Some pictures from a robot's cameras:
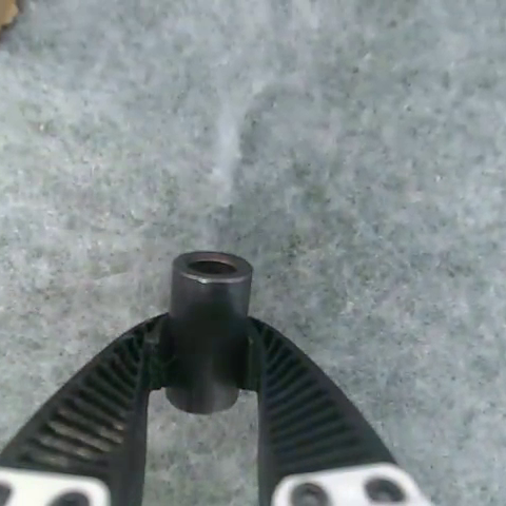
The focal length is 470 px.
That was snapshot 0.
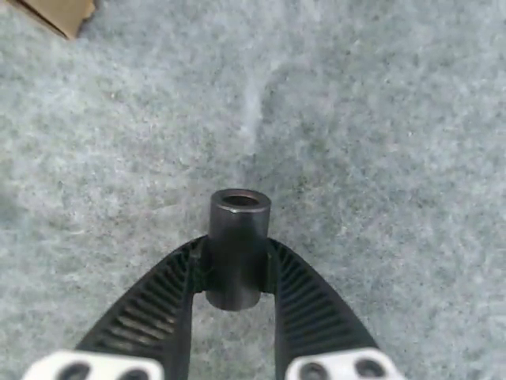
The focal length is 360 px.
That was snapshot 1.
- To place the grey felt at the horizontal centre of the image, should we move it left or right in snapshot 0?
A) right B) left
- B
